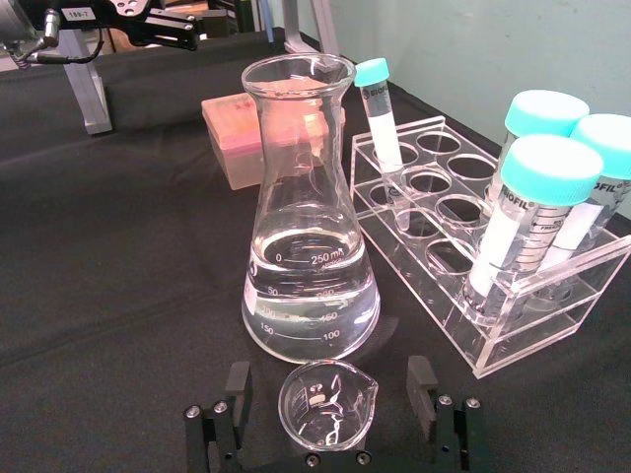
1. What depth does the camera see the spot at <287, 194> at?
6.8 inches.
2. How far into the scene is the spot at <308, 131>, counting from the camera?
5.9 inches.
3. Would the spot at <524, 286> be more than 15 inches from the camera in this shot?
Nope.
